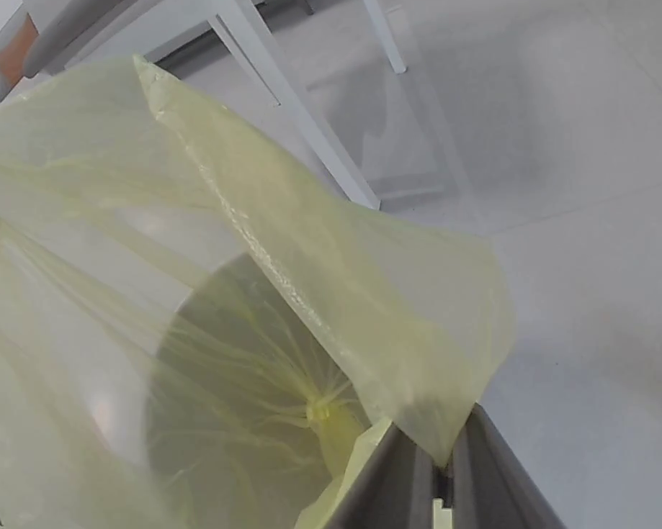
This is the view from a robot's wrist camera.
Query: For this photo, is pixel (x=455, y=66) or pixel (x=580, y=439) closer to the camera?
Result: pixel (x=580, y=439)
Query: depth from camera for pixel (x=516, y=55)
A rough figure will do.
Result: 58 cm
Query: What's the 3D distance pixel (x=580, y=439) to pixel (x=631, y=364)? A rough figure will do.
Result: 10 cm
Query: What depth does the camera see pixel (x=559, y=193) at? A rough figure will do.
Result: 43 cm
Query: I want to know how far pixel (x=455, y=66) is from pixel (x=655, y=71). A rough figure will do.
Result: 39 cm
